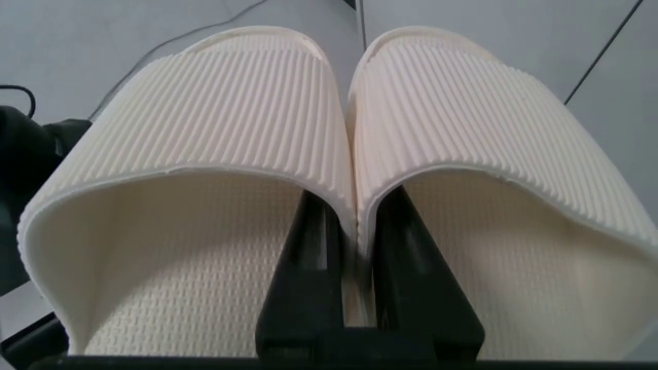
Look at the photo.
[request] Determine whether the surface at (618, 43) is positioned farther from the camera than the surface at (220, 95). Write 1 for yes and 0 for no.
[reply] 1
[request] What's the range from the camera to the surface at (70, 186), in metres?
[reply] 0.092
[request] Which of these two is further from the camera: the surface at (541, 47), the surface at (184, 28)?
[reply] surface at (184, 28)
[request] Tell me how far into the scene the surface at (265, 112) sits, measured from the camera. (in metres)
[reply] 0.111
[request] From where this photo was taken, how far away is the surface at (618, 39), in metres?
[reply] 0.211
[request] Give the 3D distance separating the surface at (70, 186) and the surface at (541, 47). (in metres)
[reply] 0.307
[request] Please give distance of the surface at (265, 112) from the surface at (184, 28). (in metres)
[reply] 1.219
